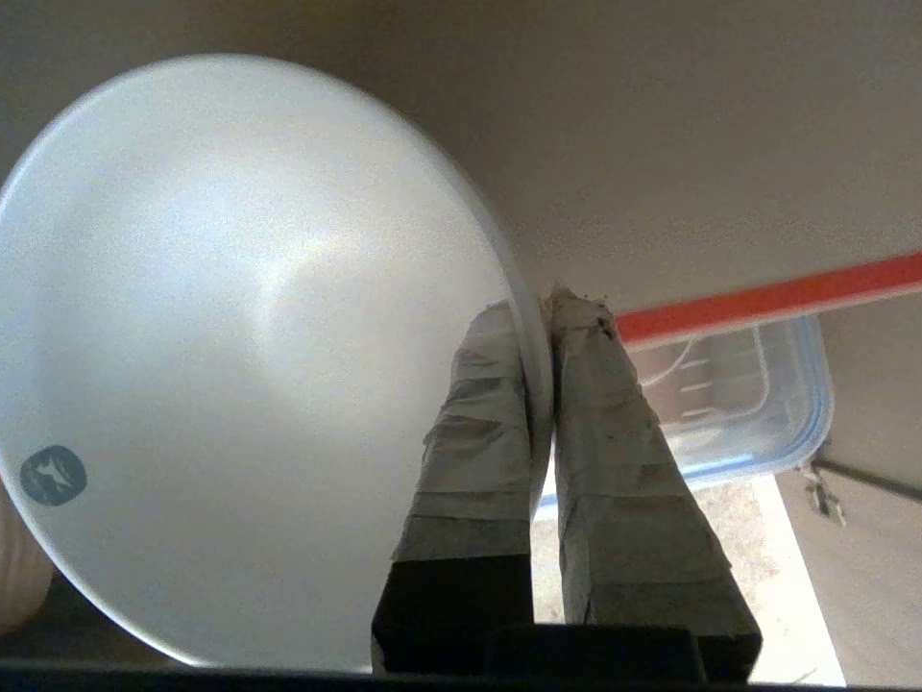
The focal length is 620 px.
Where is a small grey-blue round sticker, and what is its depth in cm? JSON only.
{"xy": [54, 472], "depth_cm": 13.2}
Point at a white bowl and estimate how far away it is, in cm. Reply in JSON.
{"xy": [246, 262], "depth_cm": 15.7}
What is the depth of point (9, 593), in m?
0.314
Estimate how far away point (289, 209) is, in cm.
15.0
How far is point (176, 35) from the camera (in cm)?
21.8
